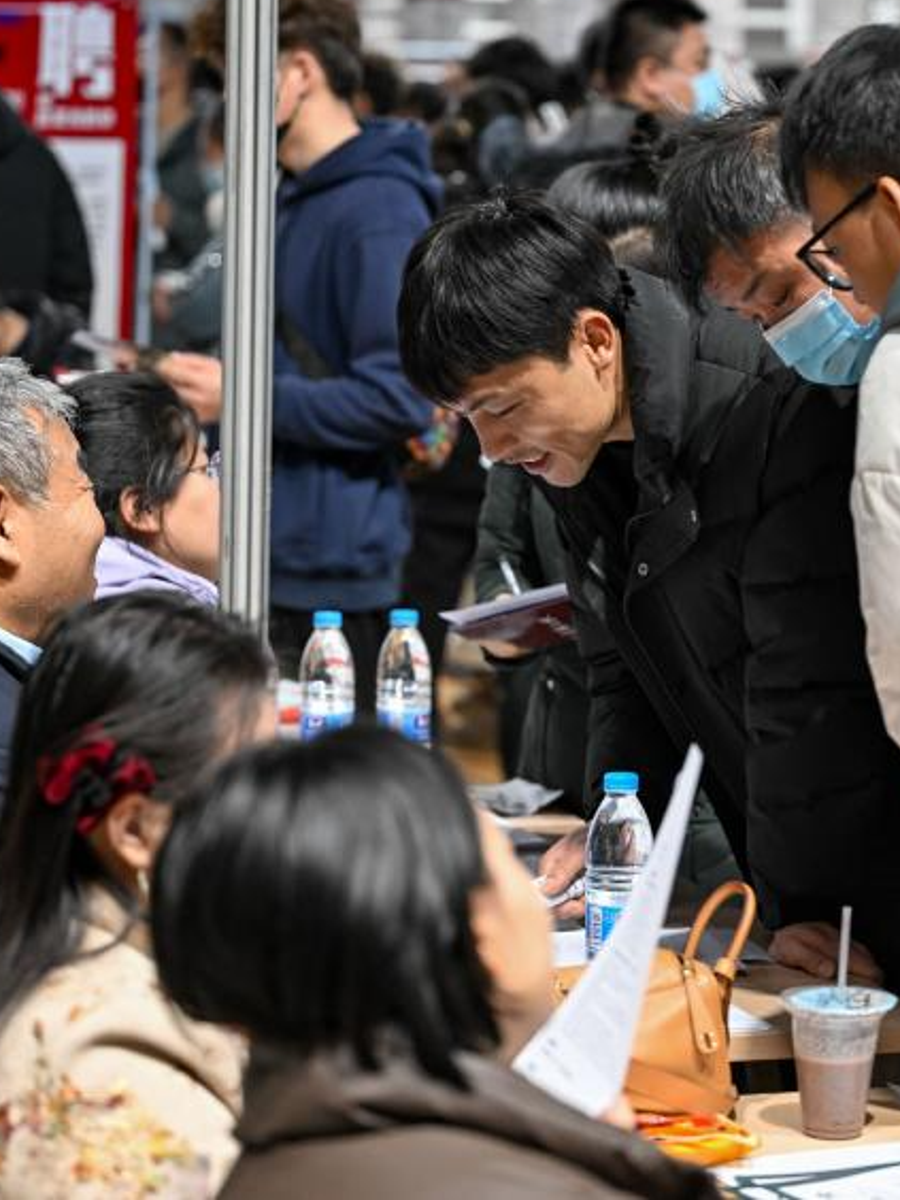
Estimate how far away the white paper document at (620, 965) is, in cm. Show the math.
Edges: (701, 751), (519, 1072)
Real size ≈ 25.0 cm
Apparent size = √((701 − 519)² + (1072 − 751)²) = 369 px
Focal length ≈ 2610 px
Depth = focal length × real size / apparent size = 2610 × 25.0 / 369 = 176.8 cm
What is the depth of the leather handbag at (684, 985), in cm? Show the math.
Edges: (725, 882), (698, 1116)
Real size ≈ 20.7 cm
Apparent size = √((725 − 698)² + (1116 − 882)²) = 236 px
Depth = focal length × real size / apparent size = 2610 × 20.7 / 236 = 228.9 cm
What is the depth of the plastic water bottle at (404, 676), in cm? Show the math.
Edges: (405, 607), (405, 736)
Real size ≈ 20.5 cm
Apparent size = 736 − 607 = 129 px
Depth = focal length × real size / apparent size = 2610 × 20.5 / 129 = 414.8 cm
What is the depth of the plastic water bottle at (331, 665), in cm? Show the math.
Edges: (328, 610), (328, 730)
Real size ≈ 18.5 cm
Apparent size = 730 − 610 = 120 px
Depth = focal length × real size / apparent size = 2610 × 18.5 / 120 = 402.4 cm
